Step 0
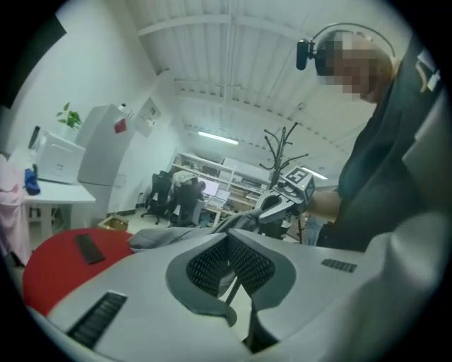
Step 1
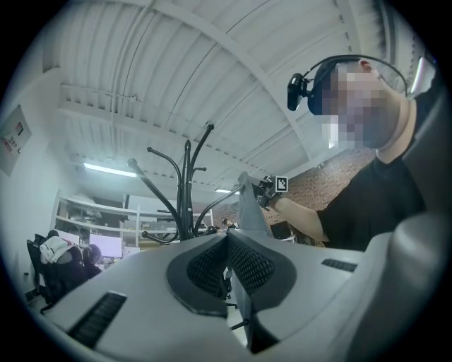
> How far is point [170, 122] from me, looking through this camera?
Approximately 1.44 metres.
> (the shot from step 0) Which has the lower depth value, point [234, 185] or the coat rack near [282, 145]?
The nearer one is the coat rack near [282, 145].
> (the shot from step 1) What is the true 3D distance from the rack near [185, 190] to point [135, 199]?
It comes to 5.00 metres.
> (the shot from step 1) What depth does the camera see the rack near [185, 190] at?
Depth: 0.33 metres.
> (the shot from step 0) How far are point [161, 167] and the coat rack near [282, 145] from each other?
My estimate is 2.95 metres.
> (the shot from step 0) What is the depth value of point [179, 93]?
I'd say 1.89 metres.
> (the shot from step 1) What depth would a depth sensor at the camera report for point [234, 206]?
Roughly 4.76 metres from the viewpoint.
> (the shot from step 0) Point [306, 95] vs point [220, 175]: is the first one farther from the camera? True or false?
False.
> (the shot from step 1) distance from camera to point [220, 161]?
2.43 metres, roughly.
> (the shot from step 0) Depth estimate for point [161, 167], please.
It's roughly 2.66 metres from the lens.
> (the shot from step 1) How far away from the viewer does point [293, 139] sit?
Depth: 2.21 metres.
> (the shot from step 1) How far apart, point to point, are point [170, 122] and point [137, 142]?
Around 0.81 metres.
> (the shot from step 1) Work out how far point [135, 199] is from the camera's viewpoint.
The camera is 3.58 metres from point [135, 199].
